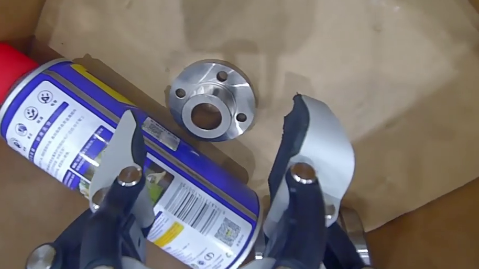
the round metal flange broader than 90 millimetres
No.
Range to the round metal flange? A rough figure will do.
146 millimetres.
The blue spray can at pixel (x=88, y=123) is how far from the round metal flange at pixel (x=210, y=100)? A rough figure will do.
68 millimetres.
